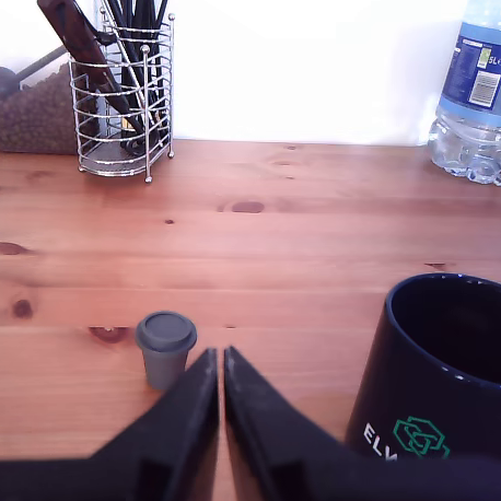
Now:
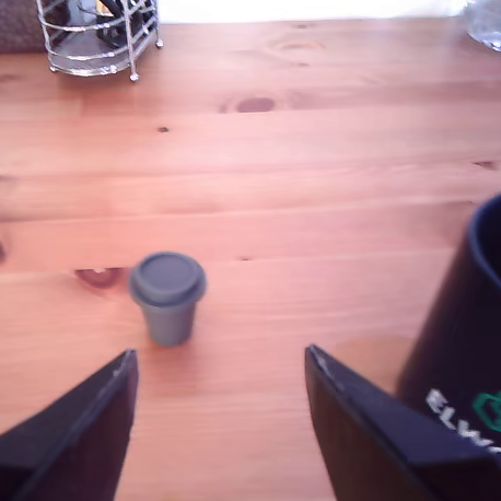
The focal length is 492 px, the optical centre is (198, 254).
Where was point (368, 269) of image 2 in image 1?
[331, 341]
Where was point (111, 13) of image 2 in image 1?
[133, 129]
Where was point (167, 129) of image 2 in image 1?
[173, 222]
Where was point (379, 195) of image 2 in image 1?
[345, 284]
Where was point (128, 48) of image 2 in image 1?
[145, 157]
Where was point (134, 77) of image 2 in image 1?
[148, 179]
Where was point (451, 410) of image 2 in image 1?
[377, 439]
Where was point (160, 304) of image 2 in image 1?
[159, 350]
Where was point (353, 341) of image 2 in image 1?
[314, 396]
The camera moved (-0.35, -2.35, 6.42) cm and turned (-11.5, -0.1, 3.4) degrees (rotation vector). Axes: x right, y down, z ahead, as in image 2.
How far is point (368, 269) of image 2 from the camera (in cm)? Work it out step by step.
Same point in image 1: (331, 341)
Lens distortion: small
Without the rotation = (331, 341) rotated by (11.5, 0.1, -3.4) degrees = (332, 234)
Disparity in x = 332 − 368 = -36 px
Pixels from centre = 332 − 198 = 134 px
Depth = (focal length × move right − pixels from centre × move ahead) ÷ disparity = (492 × (-0.35) − 134 × 6.42) ÷ (-36) = (-172.2 − 860.28) ÷ (-36) = -1032.48 ÷ (-36) = 28.7 cm
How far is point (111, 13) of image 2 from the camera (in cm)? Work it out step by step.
Same point in image 1: (133, 129)
Lens distortion: small
Without the rotation = (133, 129) rotated by (11.5, 0.1, -3.4) degrees = (118, 21)
Disparity in y = 21 − 13 = 8 px, too small to triangulate
Depth ≈ 45.6 cm
